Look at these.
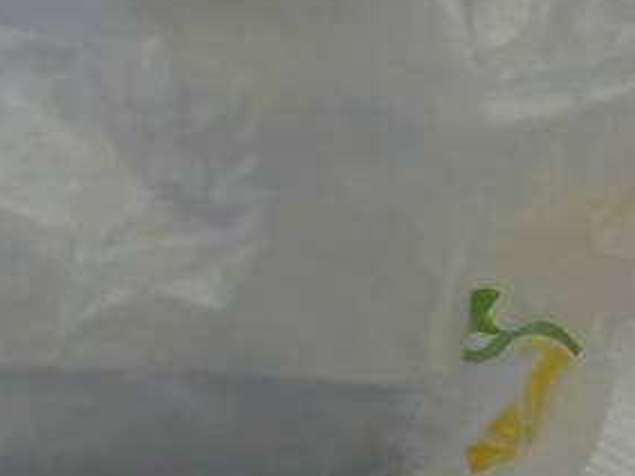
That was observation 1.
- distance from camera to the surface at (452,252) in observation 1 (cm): 28.5
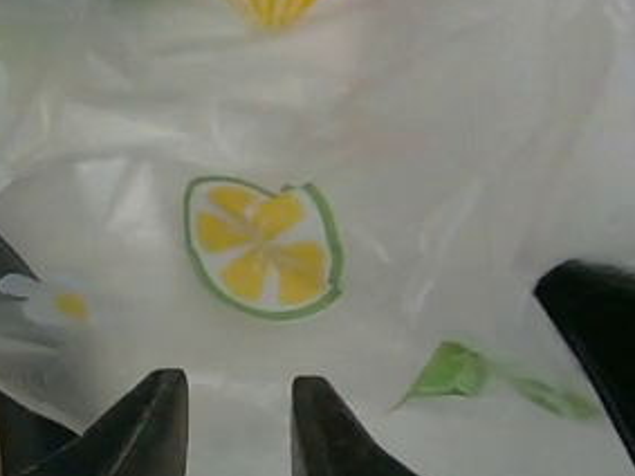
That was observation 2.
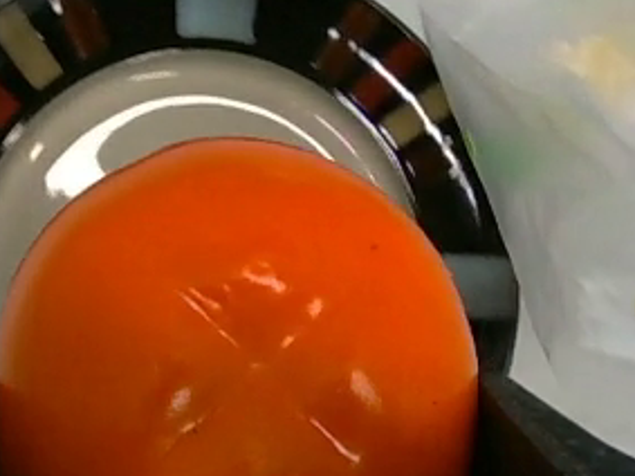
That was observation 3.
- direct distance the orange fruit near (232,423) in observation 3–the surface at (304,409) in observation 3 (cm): 0.9
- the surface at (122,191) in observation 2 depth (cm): 31.5
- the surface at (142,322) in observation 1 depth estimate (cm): 26.6
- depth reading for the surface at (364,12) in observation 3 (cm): 30.7
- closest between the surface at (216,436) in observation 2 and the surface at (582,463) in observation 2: surface at (216,436) in observation 2
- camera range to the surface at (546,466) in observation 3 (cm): 10.6
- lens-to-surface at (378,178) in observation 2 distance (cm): 33.9
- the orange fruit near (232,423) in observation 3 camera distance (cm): 10.7
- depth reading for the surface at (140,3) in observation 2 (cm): 31.7
